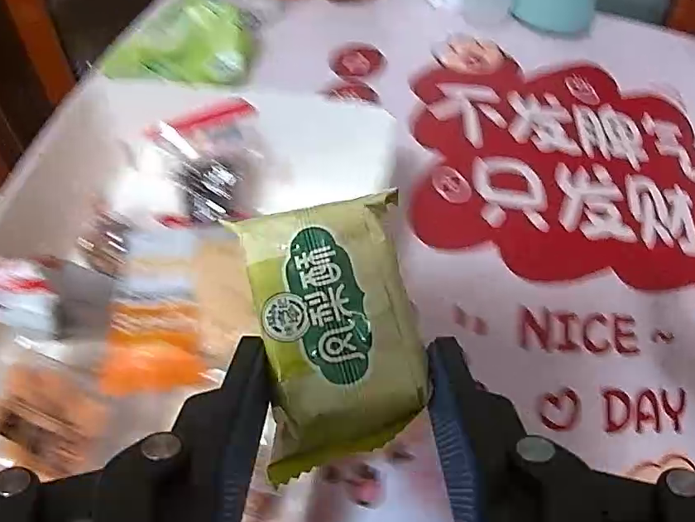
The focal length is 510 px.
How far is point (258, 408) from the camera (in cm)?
10.3
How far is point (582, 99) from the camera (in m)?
0.470
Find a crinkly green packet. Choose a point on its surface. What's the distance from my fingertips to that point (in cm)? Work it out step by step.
Where the fingertips would meet: pixel (338, 357), depth ≈ 13.1 cm
Crinkly green packet: pixel (334, 326), depth ≈ 11.7 cm
Forward = object depth - fingertip depth = 11.7 - 13.1 = -1.4 cm
Right of the fingertips ≈ -0.1 cm
Down from the fingertips ≈ -1.1 cm
Distance = √(forward² + right² + down²) = √((-1.4)² + (-0.1)² + (-1.1)²) = 1.8 cm
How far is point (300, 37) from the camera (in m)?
0.542
